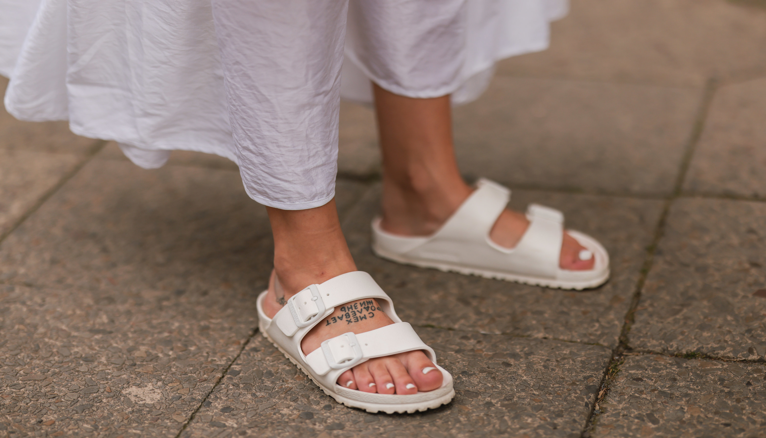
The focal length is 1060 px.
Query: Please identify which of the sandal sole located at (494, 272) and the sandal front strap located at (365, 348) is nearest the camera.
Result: The sandal front strap.
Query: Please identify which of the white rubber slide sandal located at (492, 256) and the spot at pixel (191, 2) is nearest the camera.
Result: The spot at pixel (191, 2).
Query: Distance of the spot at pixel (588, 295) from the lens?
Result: 106.4 centimeters.
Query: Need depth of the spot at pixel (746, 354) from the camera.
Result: 96.3 centimeters.
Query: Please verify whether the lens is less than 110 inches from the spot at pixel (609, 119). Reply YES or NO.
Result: YES.
